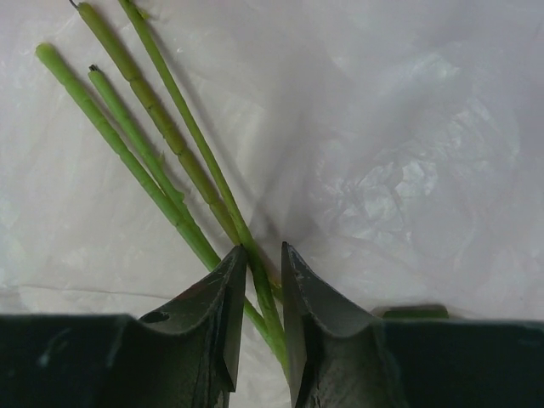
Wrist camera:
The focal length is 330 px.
How far do you reckon the stems at column 144, row 153 is from point column 227, row 215? Give it in centimetres. A rough figure will do. Leave out the unit.

4

Distance from point column 16, row 89 to point column 486, row 221? Give it in centimetres. A rough figure will do. Leave out the unit.

21

Calculate the distance from point column 439, row 210 to point column 275, row 263. Give it in centimetres. A rough figure will do. Leave out the unit.

8

What's farther from the viewpoint: point column 275, row 263 or point column 221, row 61?

point column 275, row 263

What's the straight distance from point column 221, row 61 over to point column 169, row 269? Give it in centimetres. A rough figure will do. Leave out the unit.

10

Work out how far the stems at column 144, row 153 is from the camera's viewpoint. Give it in centimetres. A rough figure will do. Leave out the unit.

14

